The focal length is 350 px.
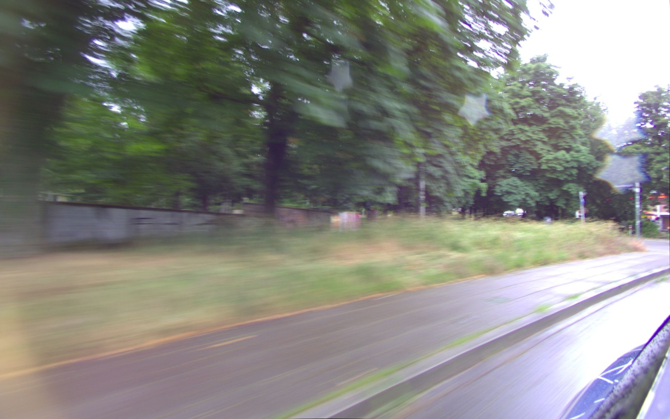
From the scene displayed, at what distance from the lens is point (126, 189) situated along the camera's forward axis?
17.9m

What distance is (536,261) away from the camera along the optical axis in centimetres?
937

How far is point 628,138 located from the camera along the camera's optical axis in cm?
3069

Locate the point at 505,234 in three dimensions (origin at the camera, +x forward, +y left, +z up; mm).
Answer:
(10215, -5162, -808)

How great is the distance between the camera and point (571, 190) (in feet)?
106

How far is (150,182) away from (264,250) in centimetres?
1512

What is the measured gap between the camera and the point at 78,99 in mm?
6082

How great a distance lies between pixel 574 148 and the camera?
33.1 meters

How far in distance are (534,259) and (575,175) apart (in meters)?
29.2

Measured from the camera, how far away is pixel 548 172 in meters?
32.7

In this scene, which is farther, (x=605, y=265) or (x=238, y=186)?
(x=238, y=186)

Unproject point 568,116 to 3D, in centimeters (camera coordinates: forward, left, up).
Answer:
(3357, -2304, 827)

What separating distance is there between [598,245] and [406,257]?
28.1 feet

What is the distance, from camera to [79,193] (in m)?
19.8

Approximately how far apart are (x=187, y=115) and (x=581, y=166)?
125 ft

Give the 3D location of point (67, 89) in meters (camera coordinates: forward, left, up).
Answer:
(4.07, 3.09, 1.31)

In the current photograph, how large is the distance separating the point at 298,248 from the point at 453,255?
3980mm

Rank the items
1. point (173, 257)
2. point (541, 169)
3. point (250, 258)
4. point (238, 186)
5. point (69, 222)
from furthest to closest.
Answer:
point (541, 169), point (238, 186), point (69, 222), point (250, 258), point (173, 257)

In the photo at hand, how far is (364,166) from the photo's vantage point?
26.7ft

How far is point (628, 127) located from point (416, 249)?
34.9m

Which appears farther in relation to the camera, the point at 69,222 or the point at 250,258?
the point at 69,222

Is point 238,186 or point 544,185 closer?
point 238,186

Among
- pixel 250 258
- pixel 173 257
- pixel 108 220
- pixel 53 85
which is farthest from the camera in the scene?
pixel 108 220
